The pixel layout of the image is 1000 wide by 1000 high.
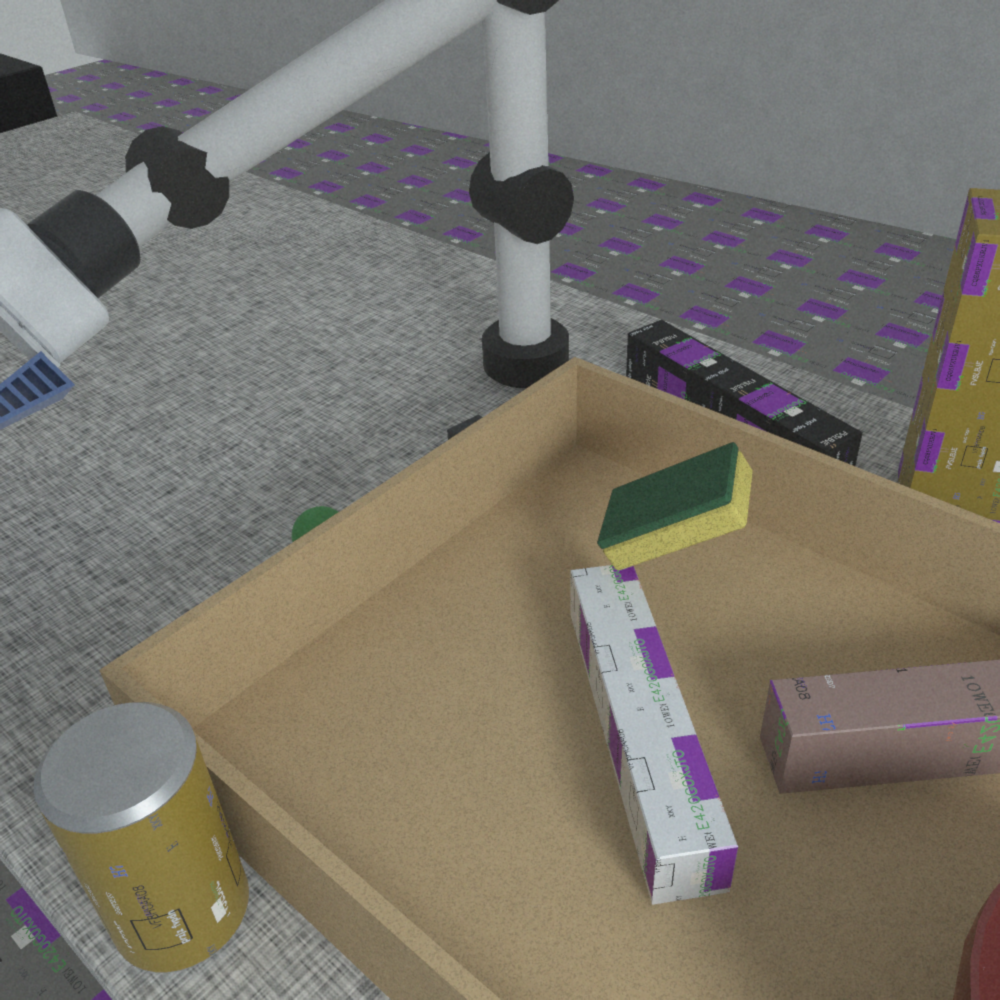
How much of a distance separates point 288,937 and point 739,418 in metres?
0.48

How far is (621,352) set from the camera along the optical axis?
898 mm

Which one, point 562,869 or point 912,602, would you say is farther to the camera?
point 912,602

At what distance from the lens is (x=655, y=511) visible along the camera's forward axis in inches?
23.17

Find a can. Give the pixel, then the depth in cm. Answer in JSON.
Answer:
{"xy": [145, 834], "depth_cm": 40.6}

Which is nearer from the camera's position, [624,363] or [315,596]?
[315,596]

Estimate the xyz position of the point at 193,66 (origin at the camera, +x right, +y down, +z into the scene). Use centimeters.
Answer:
(-130.3, -184.2, 426.3)

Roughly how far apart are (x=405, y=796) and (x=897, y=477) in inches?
17.15

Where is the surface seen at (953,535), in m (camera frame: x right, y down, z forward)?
(0.270, 0.021, 0.597)

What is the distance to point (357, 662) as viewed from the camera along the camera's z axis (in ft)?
2.02

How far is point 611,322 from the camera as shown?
94.2 cm

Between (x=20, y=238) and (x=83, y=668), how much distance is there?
283 millimetres

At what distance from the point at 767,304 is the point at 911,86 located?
0.72 meters

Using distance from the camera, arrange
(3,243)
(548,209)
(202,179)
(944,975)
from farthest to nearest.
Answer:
(548,209)
(202,179)
(3,243)
(944,975)

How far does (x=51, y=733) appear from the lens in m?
0.59

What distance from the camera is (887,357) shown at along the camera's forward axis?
7.477ft

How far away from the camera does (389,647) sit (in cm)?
62.4

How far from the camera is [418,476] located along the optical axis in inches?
25.55
